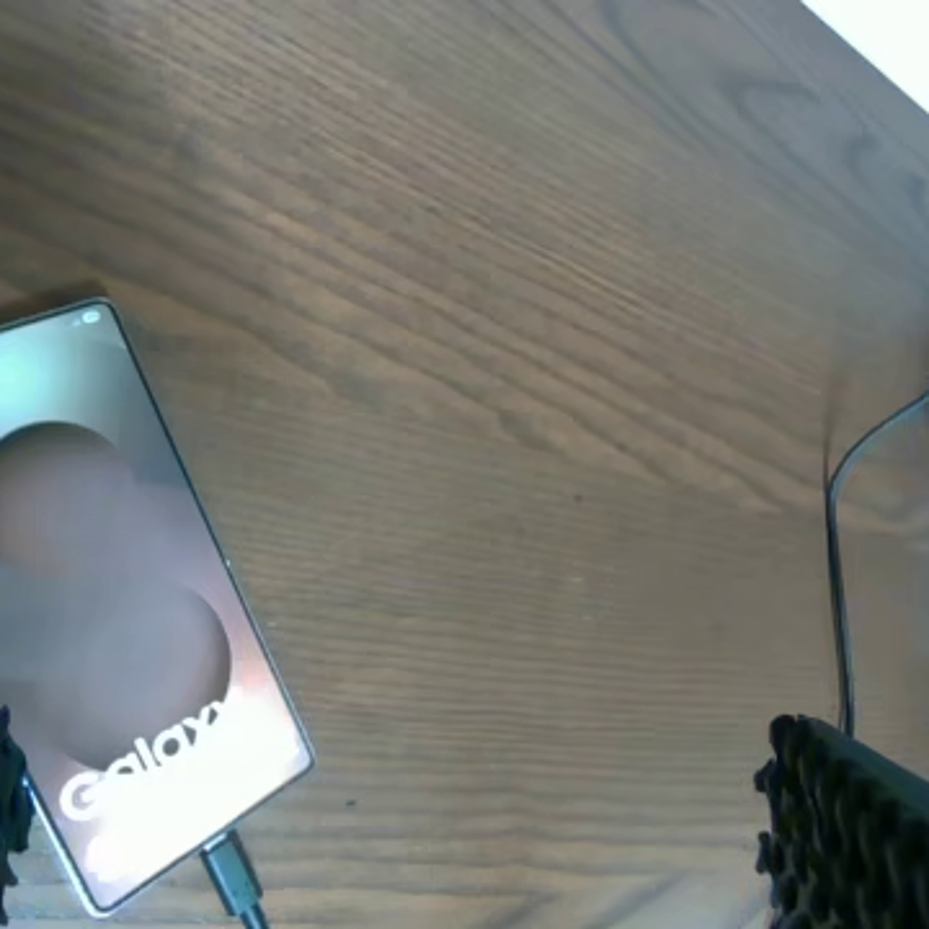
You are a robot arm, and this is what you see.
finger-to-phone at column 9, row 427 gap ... 18.4 centimeters.
